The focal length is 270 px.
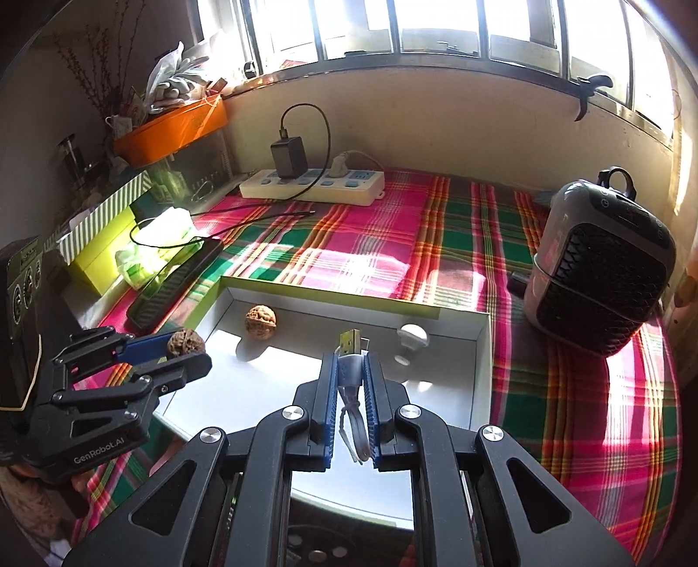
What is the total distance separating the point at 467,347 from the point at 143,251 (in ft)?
1.38

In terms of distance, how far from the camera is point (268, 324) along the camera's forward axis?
217mm

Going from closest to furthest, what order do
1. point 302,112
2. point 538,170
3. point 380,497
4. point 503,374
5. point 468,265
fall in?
point 380,497
point 503,374
point 468,265
point 538,170
point 302,112

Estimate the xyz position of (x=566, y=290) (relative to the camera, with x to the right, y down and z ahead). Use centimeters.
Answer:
(16.0, -0.2, 14.8)

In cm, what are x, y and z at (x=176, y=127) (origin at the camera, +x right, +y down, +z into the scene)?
(-30.8, -29.9, 34.5)

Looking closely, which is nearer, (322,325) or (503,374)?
(503,374)

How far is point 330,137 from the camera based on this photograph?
44.4 cm

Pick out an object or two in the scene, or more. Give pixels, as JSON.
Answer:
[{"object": "white USB cable", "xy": [350, 371]}]

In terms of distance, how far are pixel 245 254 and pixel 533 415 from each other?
0.35 metres

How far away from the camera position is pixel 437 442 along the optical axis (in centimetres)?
6.5

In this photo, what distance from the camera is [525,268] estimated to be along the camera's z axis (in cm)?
25.2

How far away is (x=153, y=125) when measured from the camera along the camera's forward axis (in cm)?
31.0

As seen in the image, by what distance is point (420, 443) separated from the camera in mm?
66

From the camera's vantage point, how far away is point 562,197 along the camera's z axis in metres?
0.13

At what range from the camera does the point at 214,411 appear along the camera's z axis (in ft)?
0.61

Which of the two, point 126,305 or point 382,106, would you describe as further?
point 382,106

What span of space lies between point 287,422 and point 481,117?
46.5 centimetres

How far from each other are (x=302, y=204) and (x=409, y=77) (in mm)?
280
